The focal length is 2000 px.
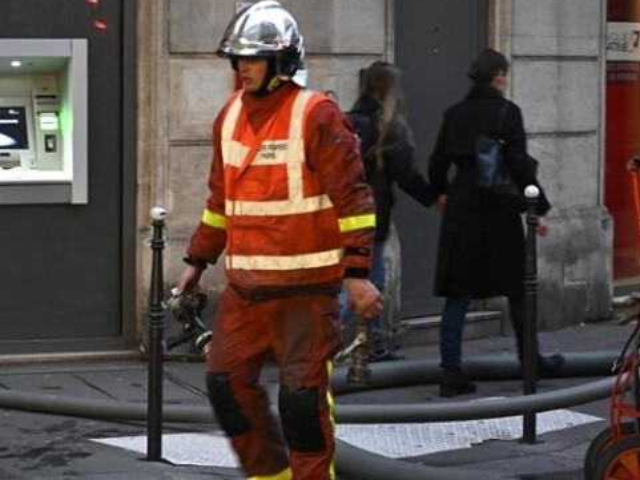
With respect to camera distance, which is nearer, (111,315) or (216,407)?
(216,407)

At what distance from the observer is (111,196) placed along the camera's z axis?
1205cm

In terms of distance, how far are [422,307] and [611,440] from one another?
18.2ft

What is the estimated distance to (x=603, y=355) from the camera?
1129cm

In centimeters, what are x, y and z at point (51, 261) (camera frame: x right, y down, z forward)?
(-159, 13, 1191)

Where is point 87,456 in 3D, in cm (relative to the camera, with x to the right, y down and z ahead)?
(-104, 97, 900)

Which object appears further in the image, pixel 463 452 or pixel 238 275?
pixel 463 452

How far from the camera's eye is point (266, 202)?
7268 mm

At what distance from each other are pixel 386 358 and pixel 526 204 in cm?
161

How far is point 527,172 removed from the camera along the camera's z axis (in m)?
10.8

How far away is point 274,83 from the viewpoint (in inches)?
287

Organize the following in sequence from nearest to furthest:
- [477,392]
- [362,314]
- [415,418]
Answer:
[362,314], [415,418], [477,392]

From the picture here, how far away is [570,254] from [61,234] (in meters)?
3.67

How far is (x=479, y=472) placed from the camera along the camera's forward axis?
8621mm

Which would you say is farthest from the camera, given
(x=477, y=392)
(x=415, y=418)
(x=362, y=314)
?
(x=477, y=392)

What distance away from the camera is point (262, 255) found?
7259 millimetres

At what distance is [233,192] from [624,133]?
7.68 m

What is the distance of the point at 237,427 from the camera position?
7.40 meters

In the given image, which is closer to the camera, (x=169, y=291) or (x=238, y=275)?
(x=238, y=275)

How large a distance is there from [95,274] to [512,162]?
109 inches

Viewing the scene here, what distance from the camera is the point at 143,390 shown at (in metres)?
11.1

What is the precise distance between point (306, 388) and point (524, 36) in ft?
21.6

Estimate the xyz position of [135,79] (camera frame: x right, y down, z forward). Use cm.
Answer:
(-110, -96, 1200)
